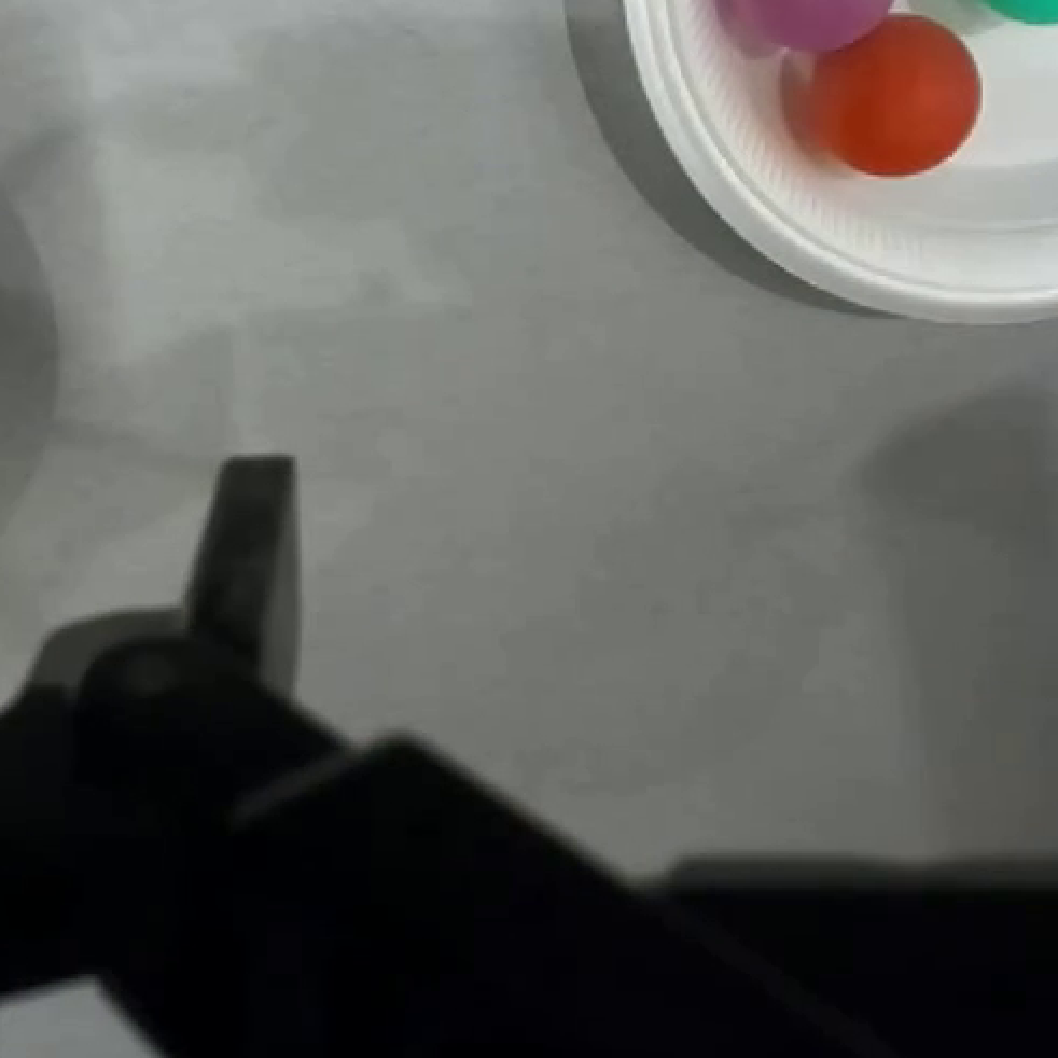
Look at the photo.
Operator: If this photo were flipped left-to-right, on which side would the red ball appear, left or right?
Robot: left
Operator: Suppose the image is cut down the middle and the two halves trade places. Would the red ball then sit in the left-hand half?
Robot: yes
